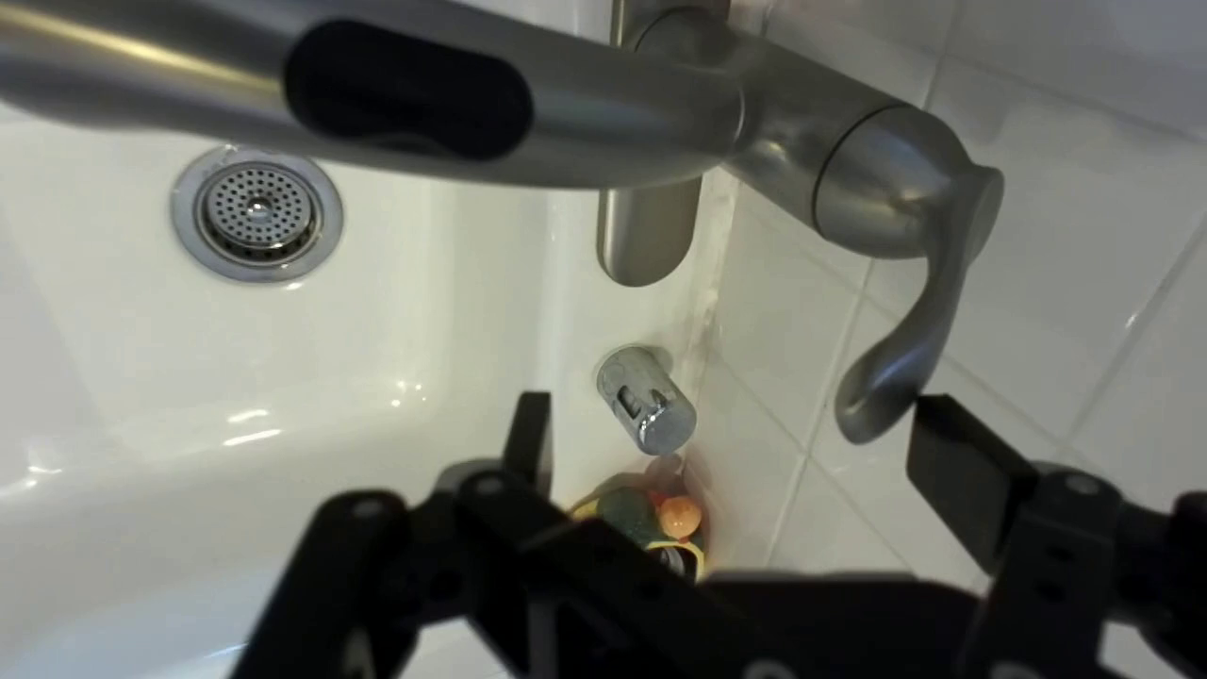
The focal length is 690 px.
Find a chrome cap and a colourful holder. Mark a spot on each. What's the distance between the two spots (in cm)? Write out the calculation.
Chrome cap: pixel (646, 401), depth ≈ 42.7 cm
Colourful holder: pixel (651, 519), depth ≈ 50.6 cm
Offset in the image plane ≈ 9.3 cm
Depth offset = 50.6 − 42.7 = 7.9 cm
Total distance = √(offset in the image plane² + depth offset²) = √(9.3² + 7.9²) = 12.2 cm
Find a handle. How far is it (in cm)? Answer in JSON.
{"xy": [919, 321], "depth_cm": 17.2}
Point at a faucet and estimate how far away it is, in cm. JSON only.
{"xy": [641, 123], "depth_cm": 15.3}
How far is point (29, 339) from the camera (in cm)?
49.5
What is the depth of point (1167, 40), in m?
0.205
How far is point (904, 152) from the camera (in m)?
0.216
